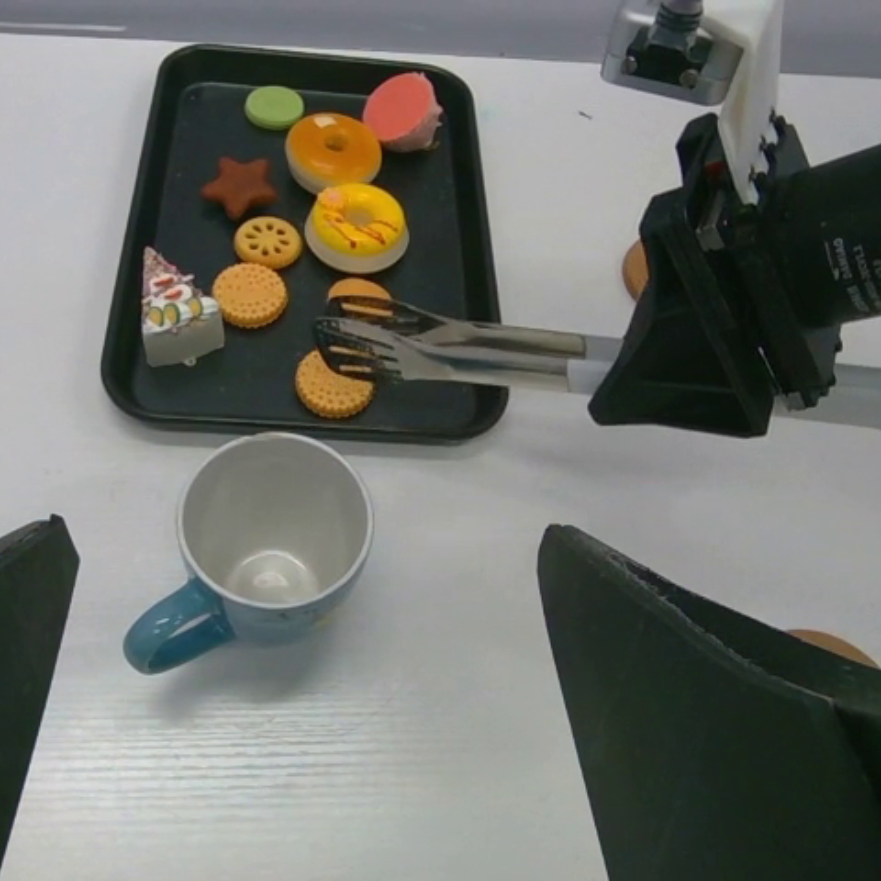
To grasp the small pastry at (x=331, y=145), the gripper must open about 6.7 centimetres.
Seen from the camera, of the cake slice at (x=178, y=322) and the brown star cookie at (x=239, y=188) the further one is the brown star cookie.
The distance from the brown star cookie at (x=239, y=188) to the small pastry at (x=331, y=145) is 7.3 centimetres.
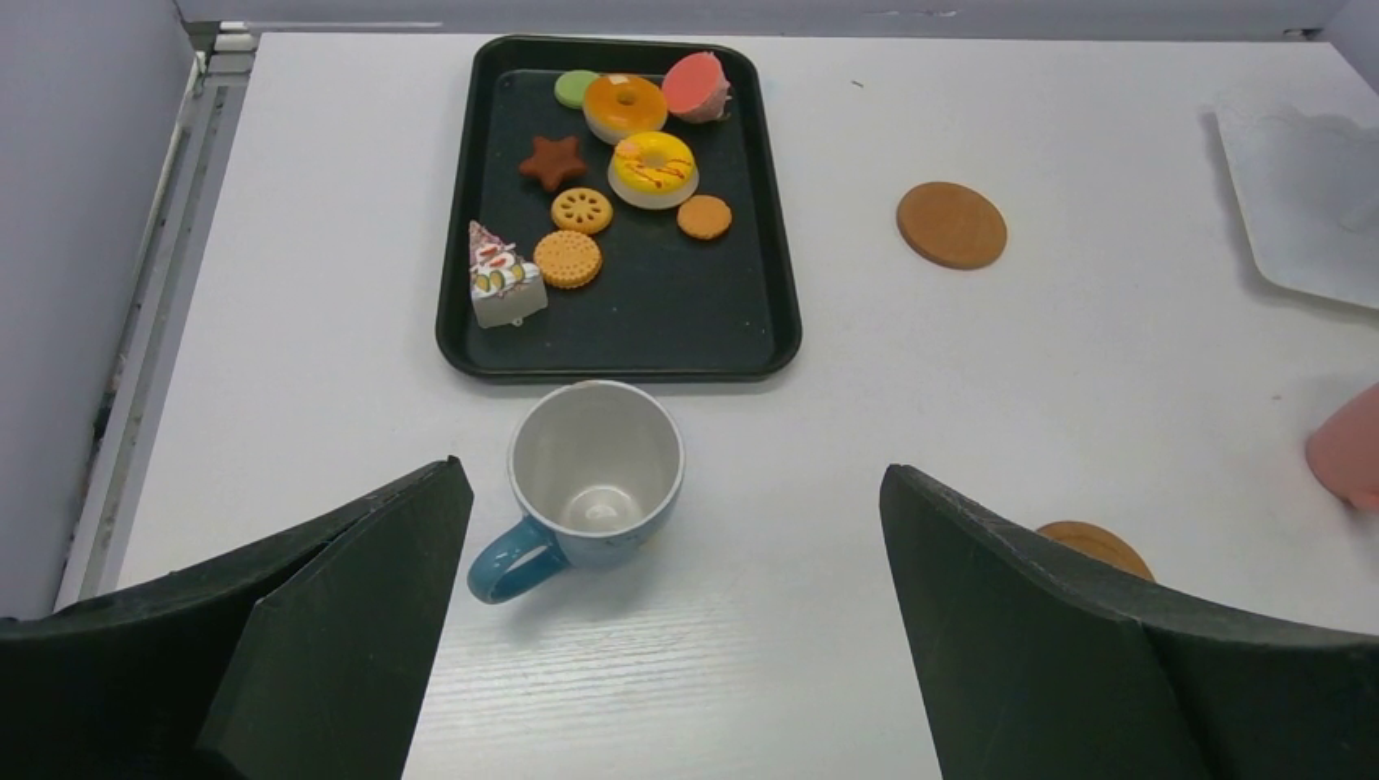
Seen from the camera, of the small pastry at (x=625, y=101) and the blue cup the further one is the small pastry.
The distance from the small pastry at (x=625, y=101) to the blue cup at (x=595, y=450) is 32.0 centimetres.
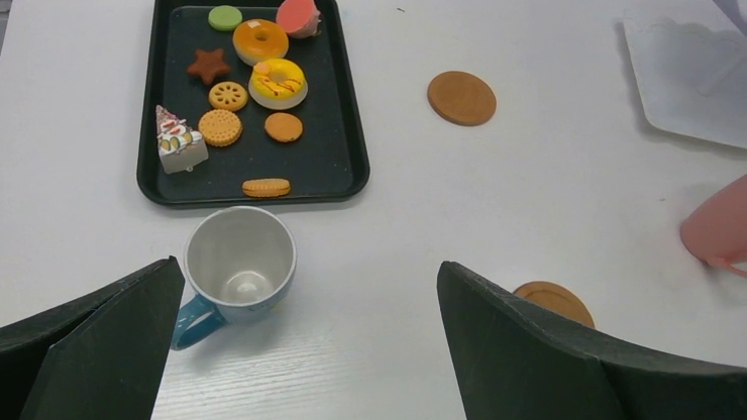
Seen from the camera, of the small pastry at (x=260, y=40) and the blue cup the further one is the small pastry.
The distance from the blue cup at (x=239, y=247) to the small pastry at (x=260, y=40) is 29.2 centimetres.
